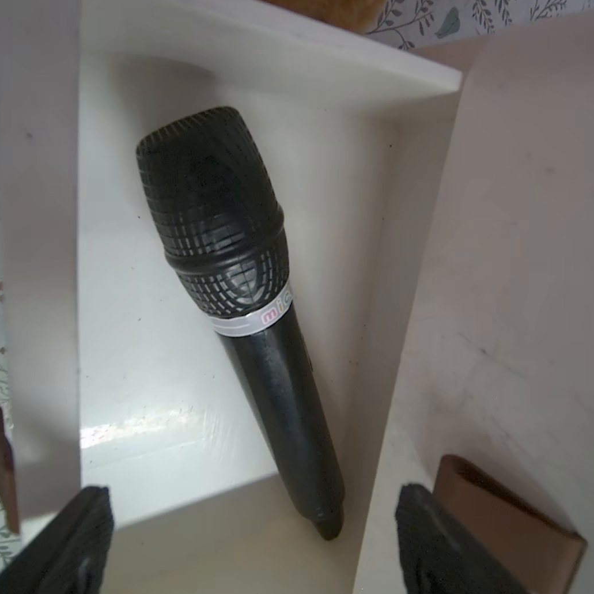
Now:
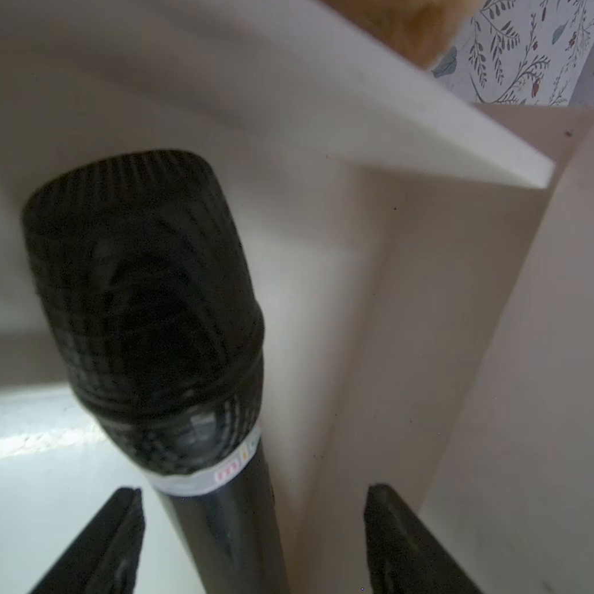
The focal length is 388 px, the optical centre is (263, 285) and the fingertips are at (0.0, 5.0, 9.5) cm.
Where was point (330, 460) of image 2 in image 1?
[362, 365]
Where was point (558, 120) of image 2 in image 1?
[470, 45]
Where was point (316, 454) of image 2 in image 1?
[351, 360]
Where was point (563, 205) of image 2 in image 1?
[469, 98]
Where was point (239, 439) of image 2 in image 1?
[276, 289]
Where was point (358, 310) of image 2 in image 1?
[370, 224]
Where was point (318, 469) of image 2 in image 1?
[354, 374]
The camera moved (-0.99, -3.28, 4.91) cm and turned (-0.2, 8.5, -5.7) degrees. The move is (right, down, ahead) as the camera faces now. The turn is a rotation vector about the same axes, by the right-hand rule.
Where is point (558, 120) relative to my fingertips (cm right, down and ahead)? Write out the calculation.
In image 1: (470, 45)
Lens distortion: small
With the camera's turn undone = (470, 45) rotated by (0.2, -8.5, 5.7) degrees = (422, 77)
Shift in x = 422 − 558 = -136 px
Pixels from centre = 422 − 263 = 159 px
Depth = (focal length × move right − pixels from centre × move ahead) / shift = (388 × (-0.99) − 159 × 4.91) / (-136) = (-384.12 − 780.69) / (-136) = -1164.81 / (-136) = 8.6 cm
Right of the camera ≈ 6.6 cm
Down from the camera ≈ -3.4 cm
Offset = (right, down, depth) − fingertips = (6.6, -3.4, 8.6) − (0.0, 5.0, 9.5) = (6.6, -8.4, -0.9) cm
Would the fingertips close on that exact spot? no
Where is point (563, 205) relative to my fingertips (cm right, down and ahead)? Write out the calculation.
In image 1: (469, 98)
Lens distortion: small
With the camera's turn undone = (469, 98) rotated by (0.2, -8.5, 5.7) degrees = (416, 126)
Shift in x = 416 − 563 = -147 px
Pixels from centre = 416 − 263 = 153 px
Depth = (focal length × move right − pixels from centre × move ahead) / shift = (388 × (-0.99) − 153 × 4.91) / (-147) = (-384.12 − 751.23) / (-147) = -1135.35 / (-147) = 7.7 cm
Right of the camera = (x − centre x) × depth / focal length = (563 − 263) × 7.7 / 388 = 6.0 cm
Down from the camera = (y − centre y) × depth / focal length = (205 − 285) × 7.7 / 388 = -1.6 cm
Offset = (right, down, depth) − fingertips = (6.0, -1.6, 7.7) − (0.0, 5.0, 9.5) = (6.0, -6.6, -1.8) cm
Would the fingertips close on that exact spot? no
